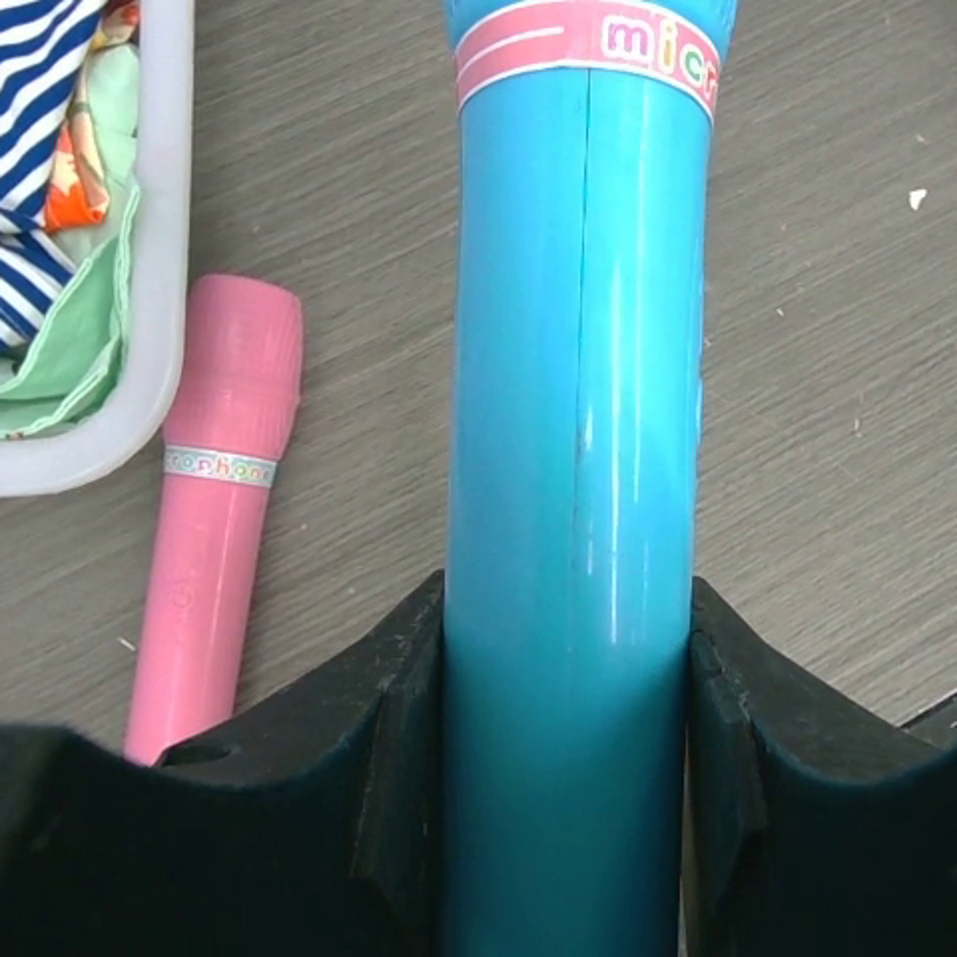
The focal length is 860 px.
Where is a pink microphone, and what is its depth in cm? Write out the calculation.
Position in the image: (238, 393)
Opposite edges: (162, 514), (260, 534)
Apparent size = sqrt((260 - 162)^2 + (534 - 514)^2) = 100 px
Actual size ≈ 3.2 cm
Distance = focal length * actual size / apparent size = 860 * 3.2 / 100 = 27.5 cm
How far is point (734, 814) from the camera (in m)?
0.075
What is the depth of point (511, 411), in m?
0.103
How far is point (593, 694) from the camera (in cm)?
10.1
